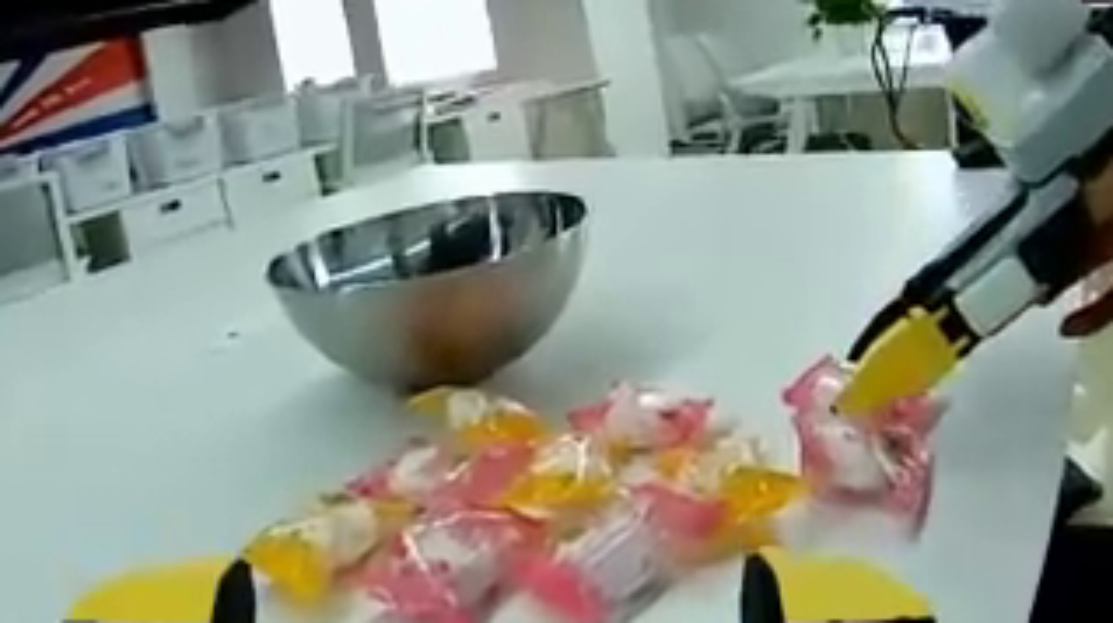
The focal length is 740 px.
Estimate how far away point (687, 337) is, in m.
0.44
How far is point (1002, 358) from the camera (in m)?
0.31
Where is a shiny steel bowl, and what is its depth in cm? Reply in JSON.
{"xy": [421, 295], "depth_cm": 35.7}
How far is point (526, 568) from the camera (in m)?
0.24
